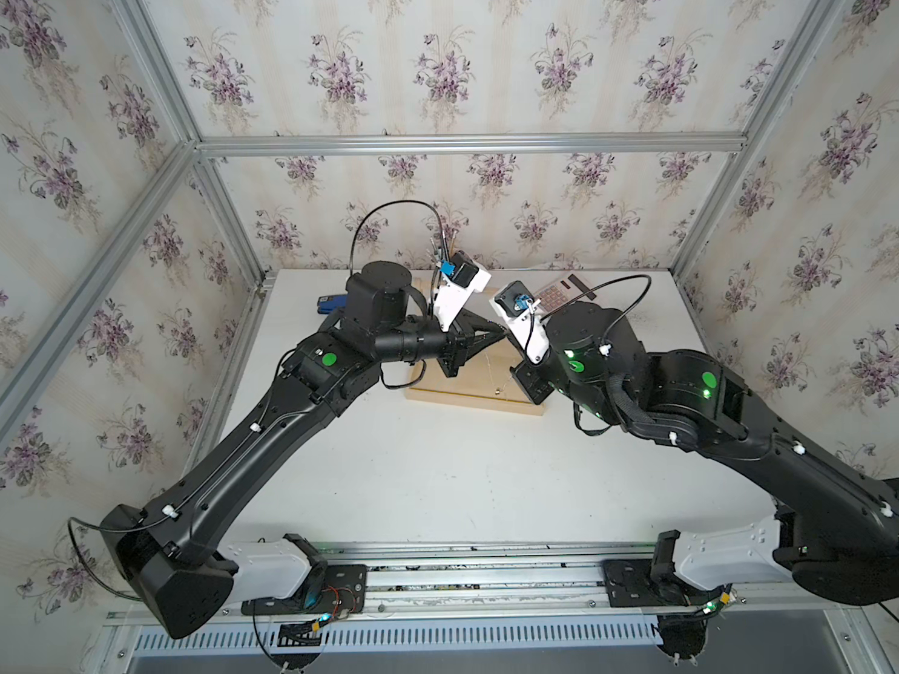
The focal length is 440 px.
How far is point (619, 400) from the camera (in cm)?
40.3
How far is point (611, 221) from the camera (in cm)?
116.8
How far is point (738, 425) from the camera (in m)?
0.38
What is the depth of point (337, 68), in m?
0.87
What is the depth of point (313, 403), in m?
0.45
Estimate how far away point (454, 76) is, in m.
0.89
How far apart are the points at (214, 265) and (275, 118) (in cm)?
38.5
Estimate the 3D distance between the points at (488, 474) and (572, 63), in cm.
83.1
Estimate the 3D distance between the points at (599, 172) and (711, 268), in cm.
40.6
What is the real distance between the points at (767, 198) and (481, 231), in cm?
64.3
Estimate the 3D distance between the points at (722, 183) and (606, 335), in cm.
89.9
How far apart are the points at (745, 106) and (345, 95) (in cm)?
83.9
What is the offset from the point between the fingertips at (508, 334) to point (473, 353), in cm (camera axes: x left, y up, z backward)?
5.0, -2.5, 1.7
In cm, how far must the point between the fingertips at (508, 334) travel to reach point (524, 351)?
8.5
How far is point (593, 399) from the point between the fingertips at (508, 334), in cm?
19.3
